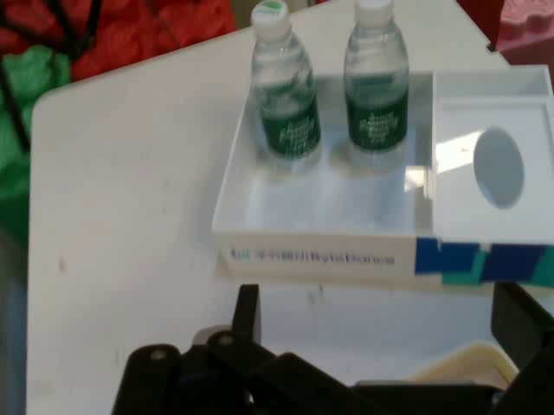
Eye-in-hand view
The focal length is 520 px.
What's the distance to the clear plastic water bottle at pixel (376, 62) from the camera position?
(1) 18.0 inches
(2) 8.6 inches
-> (1)
